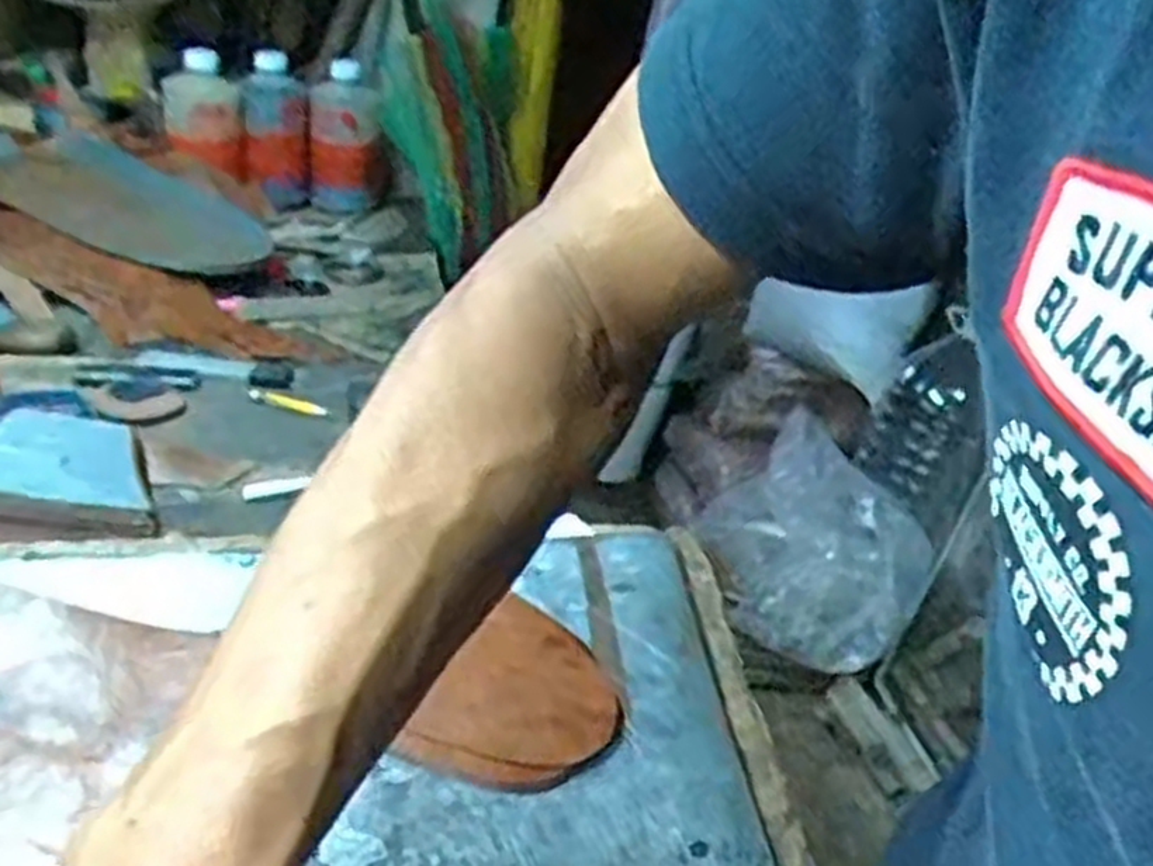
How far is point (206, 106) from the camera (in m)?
1.08
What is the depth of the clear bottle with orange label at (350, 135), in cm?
118.3
